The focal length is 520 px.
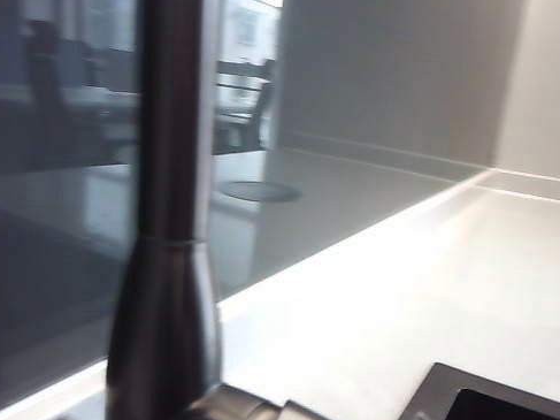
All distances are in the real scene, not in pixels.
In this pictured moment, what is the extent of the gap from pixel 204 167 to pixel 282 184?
239mm

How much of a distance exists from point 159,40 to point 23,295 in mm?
139

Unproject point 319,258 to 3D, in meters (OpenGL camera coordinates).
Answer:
(0.035, -0.043, -0.460)

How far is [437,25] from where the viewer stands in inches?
25.91

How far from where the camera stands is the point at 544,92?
47.10 inches

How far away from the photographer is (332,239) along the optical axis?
1.644 feet

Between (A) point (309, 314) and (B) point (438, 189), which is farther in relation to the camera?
(B) point (438, 189)

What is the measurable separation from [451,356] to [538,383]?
0.066 meters

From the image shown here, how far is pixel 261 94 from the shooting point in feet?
1.161

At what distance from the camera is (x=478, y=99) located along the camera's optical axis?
951 mm

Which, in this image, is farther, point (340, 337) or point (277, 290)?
point (340, 337)

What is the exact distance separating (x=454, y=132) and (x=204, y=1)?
75.8 centimetres

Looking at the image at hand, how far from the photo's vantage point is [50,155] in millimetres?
228

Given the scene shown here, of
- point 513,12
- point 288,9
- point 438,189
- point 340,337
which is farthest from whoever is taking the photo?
point 513,12

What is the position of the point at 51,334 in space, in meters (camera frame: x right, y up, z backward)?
(-0.106, -0.058, -0.244)

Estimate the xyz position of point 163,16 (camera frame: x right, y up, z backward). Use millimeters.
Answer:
(-32, 53, -148)

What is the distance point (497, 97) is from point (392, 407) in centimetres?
93.6

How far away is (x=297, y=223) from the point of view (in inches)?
17.00

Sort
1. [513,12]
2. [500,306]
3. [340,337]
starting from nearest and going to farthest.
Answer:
1. [340,337]
2. [500,306]
3. [513,12]

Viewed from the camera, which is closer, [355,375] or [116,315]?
[116,315]

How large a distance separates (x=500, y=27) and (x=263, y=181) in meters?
0.829

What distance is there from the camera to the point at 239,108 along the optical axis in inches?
13.26

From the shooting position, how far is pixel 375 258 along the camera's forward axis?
568 millimetres
